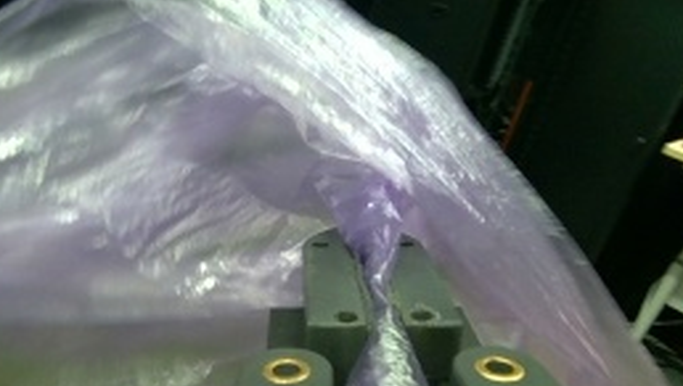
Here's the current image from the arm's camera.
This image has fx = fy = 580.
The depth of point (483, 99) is 201.9 cm.
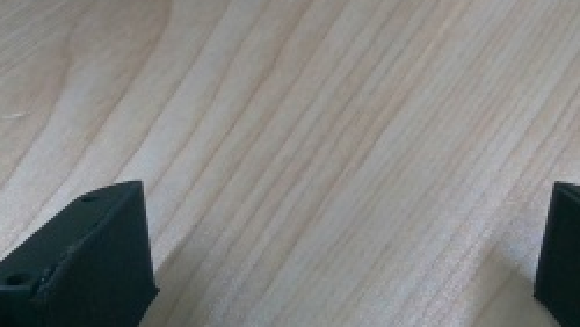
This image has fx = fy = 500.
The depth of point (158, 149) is 11.7 cm.
